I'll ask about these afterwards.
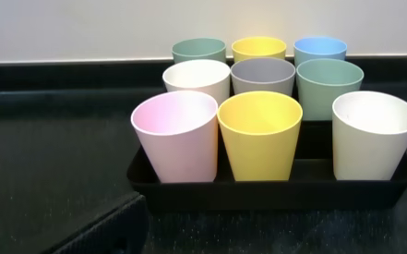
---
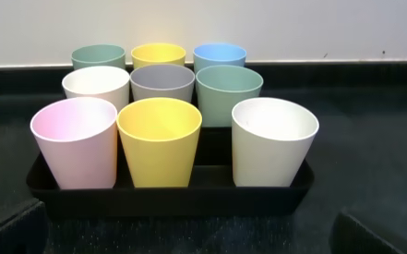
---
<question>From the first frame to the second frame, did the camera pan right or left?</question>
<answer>Right</answer>
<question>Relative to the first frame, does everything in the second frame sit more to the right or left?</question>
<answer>Left</answer>
